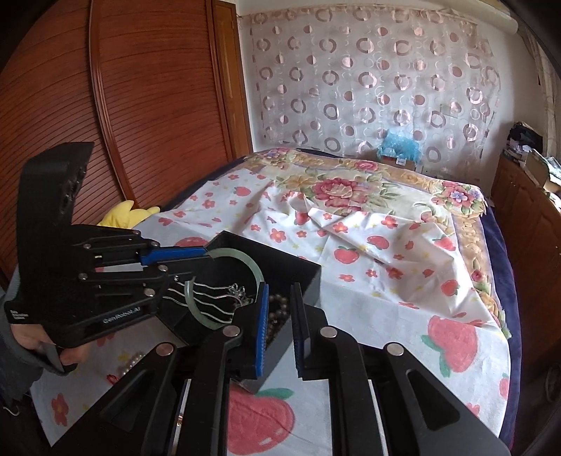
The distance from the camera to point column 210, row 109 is 1.02 metres.
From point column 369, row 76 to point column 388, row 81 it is 0.16 metres.
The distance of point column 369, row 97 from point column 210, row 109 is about 1.28 metres.
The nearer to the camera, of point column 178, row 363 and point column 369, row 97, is point column 178, row 363.
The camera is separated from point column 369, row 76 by 1.29 metres.
